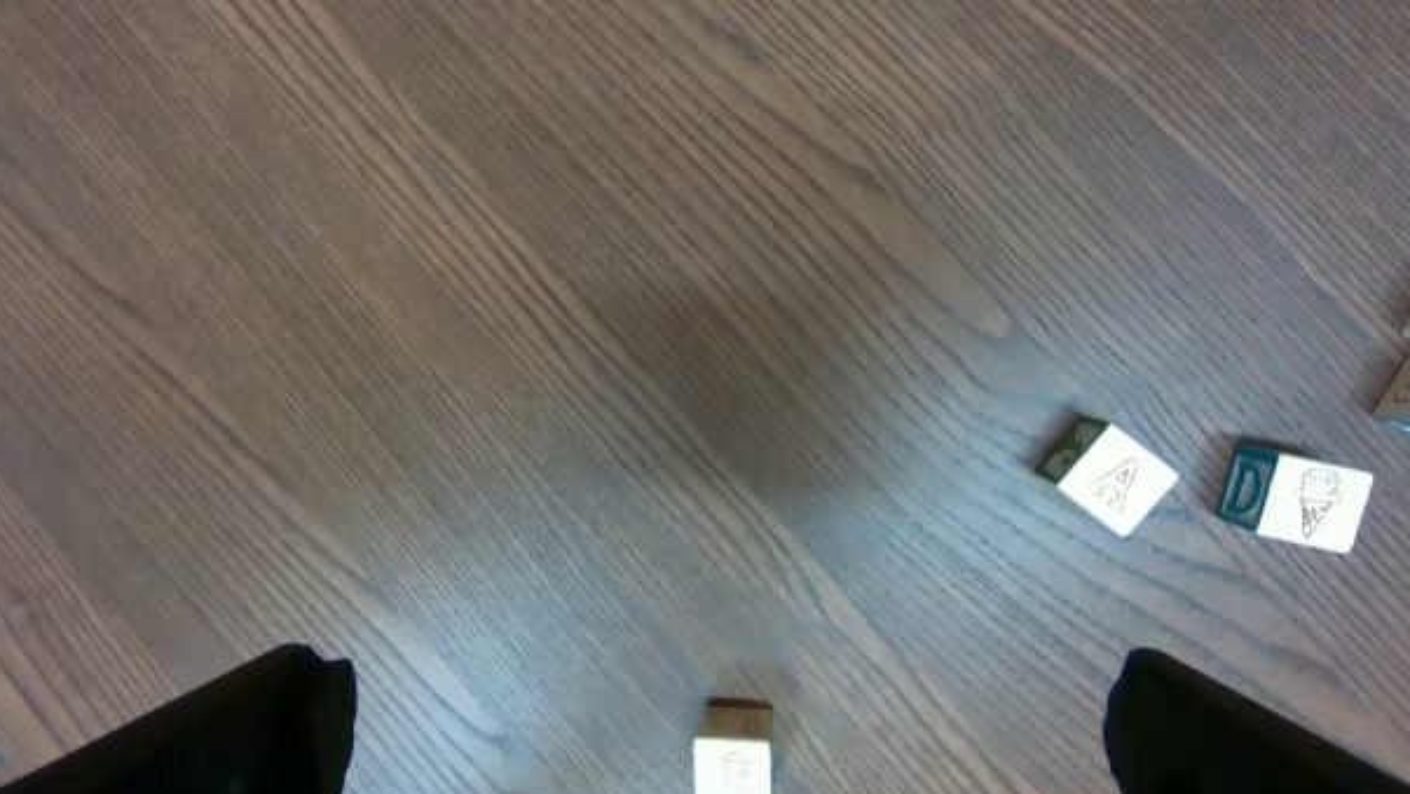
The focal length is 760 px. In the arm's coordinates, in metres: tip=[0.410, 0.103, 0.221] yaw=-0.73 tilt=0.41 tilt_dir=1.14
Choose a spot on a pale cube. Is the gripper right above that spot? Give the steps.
Pale cube: at (1116, 481)
Spot straight below the gripper: (766, 470)
Offset right in the picture ≈ 0.127 m
Offset up in the picture ≈ 0.004 m
Picture right, in the arm's axes = (cos(yaw), sin(yaw)) = (cos(-0.73), sin(-0.73)) = (0.745, -0.667)
Picture up, in the arm's axes = (-sin(yaw), cos(yaw)) = (0.667, 0.745)
Move = offset right · picture right + offset up · picture up = 0.127 · (0.745, -0.667) + 0.004 · (0.667, 0.745) = (0.097, -0.082) m
Goal = tip + move = (0.410, 0.103) + (0.097, -0.082) = (0.507, 0.021) m
Length of the move = √(0.097² + (-0.082)²) = 0.127 m
Lined up (within 0.02 m)? 0.127 ≥ 0.02, so no
